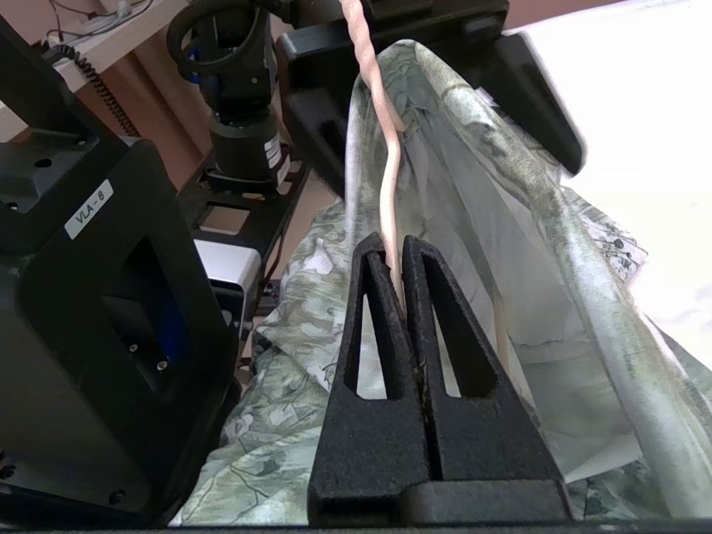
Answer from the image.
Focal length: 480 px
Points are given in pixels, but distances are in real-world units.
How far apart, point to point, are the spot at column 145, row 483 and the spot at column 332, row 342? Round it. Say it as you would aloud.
Seventeen centimetres.
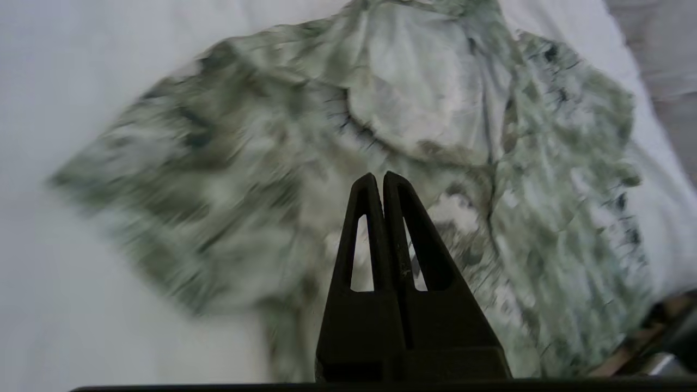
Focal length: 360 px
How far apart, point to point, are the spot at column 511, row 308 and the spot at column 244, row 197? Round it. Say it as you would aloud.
Twenty-seven centimetres.
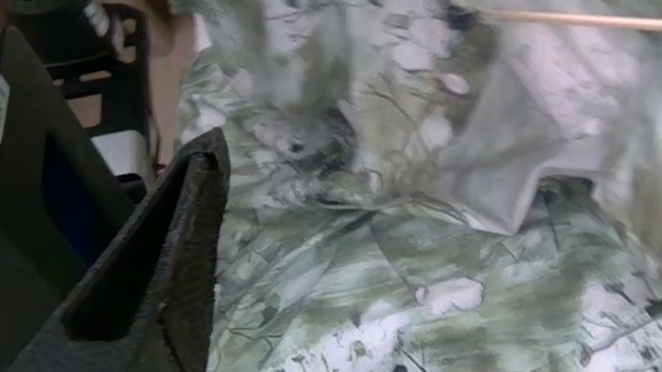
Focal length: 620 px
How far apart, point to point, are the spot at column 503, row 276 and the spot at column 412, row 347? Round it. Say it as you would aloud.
Seven centimetres.
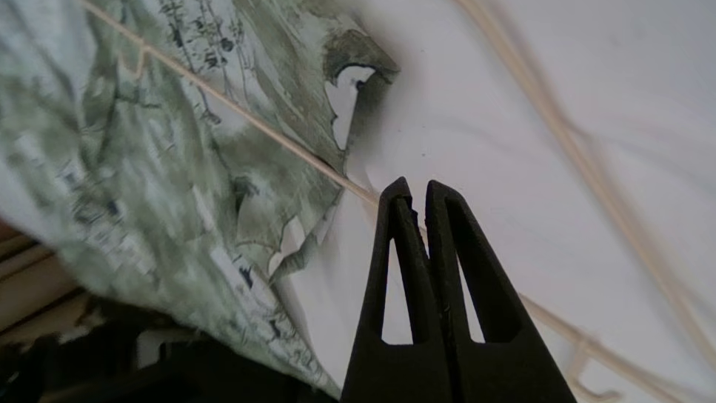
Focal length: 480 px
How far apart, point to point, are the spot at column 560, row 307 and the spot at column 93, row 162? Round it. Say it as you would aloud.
Forty-one centimetres.
